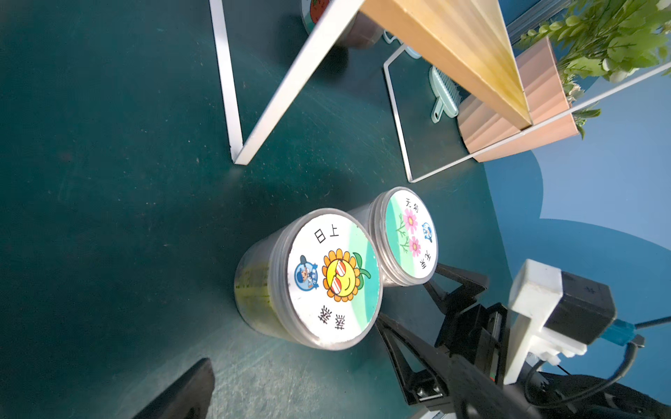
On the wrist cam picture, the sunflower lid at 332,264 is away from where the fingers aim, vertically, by 4mm up.
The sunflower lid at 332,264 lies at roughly 141mm from the camera.
